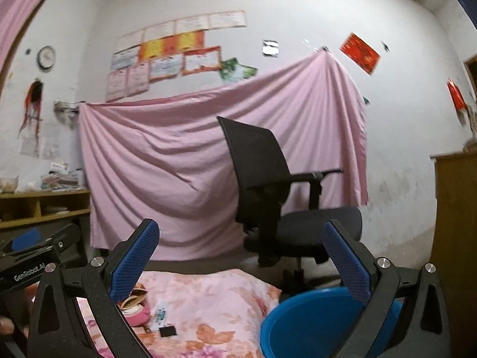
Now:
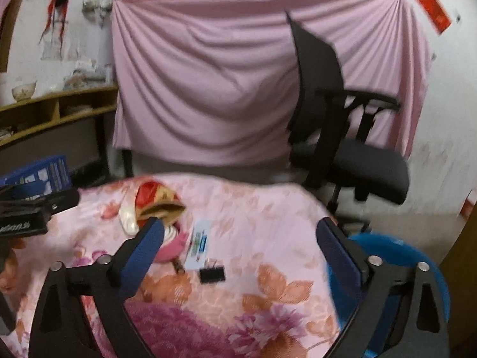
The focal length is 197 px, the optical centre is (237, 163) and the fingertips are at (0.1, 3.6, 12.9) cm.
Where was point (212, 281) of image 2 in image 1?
[168, 336]
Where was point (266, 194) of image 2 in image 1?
[207, 280]
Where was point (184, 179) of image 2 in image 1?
[149, 275]
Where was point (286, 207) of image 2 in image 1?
[222, 286]
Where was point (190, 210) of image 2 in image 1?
[154, 295]
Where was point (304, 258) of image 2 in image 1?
[230, 318]
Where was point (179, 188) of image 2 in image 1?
[146, 281]
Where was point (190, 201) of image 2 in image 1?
[154, 289]
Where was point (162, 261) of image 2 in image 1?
[135, 326]
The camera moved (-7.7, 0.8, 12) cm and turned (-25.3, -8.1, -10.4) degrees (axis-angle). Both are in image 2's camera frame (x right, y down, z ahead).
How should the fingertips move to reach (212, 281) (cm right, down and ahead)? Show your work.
Match in image 1: (168, 336)
Lens distortion: too large to triangulate
Depth ~ 16.7 cm
Right of the camera ~ -2.5 cm
Down from the camera ~ 11.7 cm
Offset = (right, down, depth) - fingertips = (-2.5, 11.7, 16.7) - (0.1, 3.6, 12.9) = (-2.6, 8.1, 3.8) cm
Between the fingers? no
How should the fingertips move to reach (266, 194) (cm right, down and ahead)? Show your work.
Match in image 1: (207, 280)
Lens distortion: too large to triangulate
Depth ~ 29.5 cm
Right of the camera ~ 4.3 cm
Down from the camera ~ 4.8 cm
Offset = (right, down, depth) - fingertips = (4.3, 4.8, 29.5) - (0.1, 3.6, 12.9) = (4.2, 1.2, 16.6) cm
Between the fingers? no
